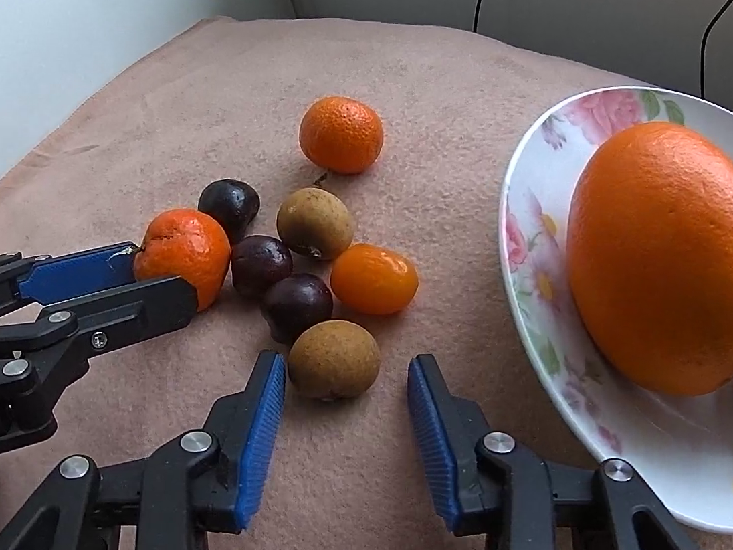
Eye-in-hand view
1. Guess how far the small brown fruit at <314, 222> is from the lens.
About 5.8 in.
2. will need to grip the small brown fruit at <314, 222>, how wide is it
About 1.2 in.
